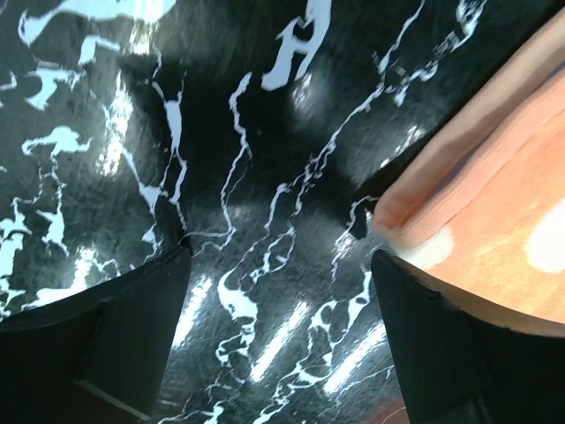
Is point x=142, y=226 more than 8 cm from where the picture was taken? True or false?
true

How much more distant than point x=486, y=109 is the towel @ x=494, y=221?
2.7 cm

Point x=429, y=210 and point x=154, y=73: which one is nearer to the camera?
point x=154, y=73

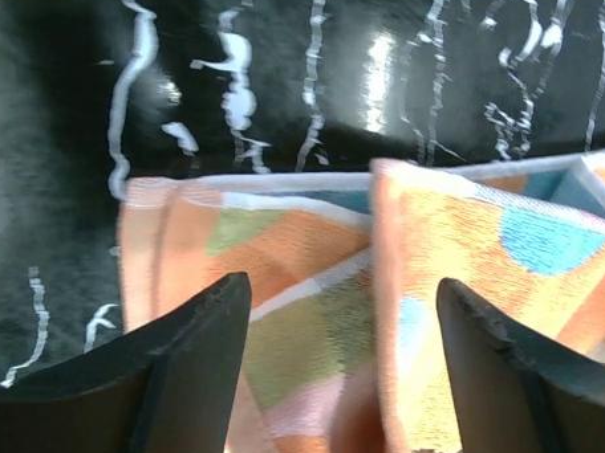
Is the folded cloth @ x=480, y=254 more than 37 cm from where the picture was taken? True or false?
false

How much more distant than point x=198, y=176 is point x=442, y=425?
3.3 cm

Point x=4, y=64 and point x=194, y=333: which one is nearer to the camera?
point x=194, y=333

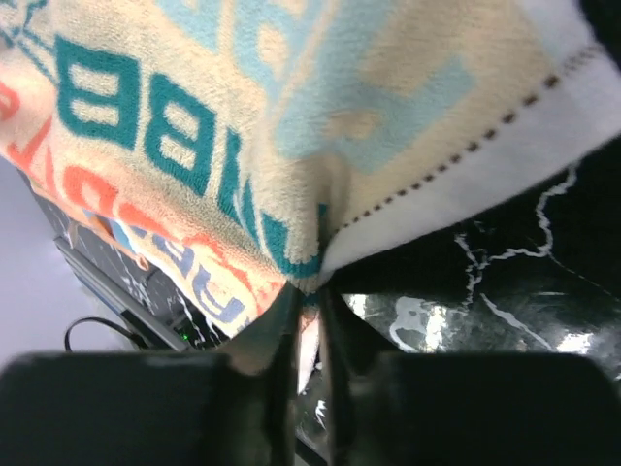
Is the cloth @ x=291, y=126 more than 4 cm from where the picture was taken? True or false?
true

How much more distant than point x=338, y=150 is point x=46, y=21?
5.2 cm

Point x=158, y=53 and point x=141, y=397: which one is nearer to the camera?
point x=141, y=397

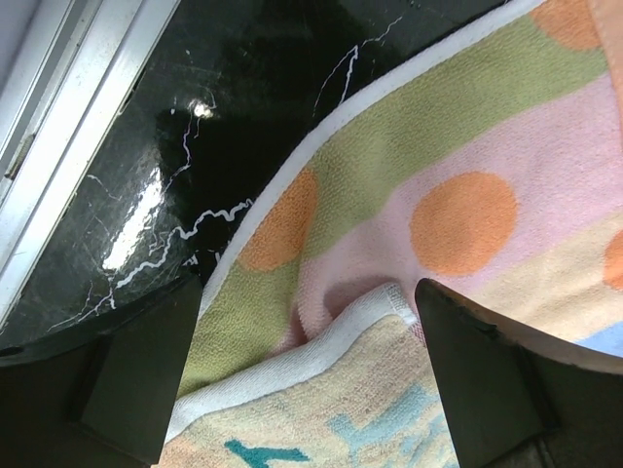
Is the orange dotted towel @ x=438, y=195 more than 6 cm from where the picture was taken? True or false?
true

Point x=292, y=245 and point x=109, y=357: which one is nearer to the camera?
point x=109, y=357

